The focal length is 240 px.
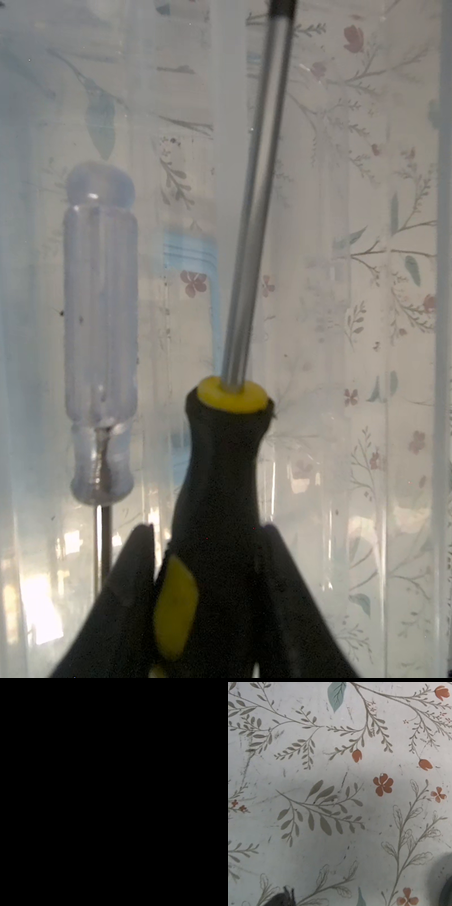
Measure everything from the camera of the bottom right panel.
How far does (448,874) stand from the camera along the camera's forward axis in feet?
0.56

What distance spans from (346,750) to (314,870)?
87mm

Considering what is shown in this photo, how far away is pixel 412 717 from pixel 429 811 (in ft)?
0.27

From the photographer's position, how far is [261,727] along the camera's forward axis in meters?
0.21

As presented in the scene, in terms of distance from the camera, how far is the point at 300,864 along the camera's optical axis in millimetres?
183

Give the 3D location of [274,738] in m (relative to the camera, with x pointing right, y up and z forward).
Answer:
(-0.048, 0.042, 0.211)

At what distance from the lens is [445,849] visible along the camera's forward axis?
0.17 m

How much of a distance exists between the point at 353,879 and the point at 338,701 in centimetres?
13.6

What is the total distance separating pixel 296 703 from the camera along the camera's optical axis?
21.9cm

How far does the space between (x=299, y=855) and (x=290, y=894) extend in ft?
0.07

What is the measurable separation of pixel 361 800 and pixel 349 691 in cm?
9.5

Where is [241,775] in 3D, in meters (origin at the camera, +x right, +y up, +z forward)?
(-0.067, 0.014, 0.205)

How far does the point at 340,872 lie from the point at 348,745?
0.298 feet

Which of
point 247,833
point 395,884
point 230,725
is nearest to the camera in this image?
point 395,884

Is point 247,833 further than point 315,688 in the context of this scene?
No

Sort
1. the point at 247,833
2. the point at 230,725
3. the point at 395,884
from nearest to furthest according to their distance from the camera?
the point at 395,884, the point at 247,833, the point at 230,725

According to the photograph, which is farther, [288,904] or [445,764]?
[445,764]

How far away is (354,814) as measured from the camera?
0.19 meters

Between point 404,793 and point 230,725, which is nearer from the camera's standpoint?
point 404,793

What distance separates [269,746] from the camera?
20.9 centimetres

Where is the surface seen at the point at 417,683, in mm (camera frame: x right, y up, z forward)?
(73, 99, 215)

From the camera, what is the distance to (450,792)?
18.4 centimetres

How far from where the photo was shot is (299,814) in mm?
193
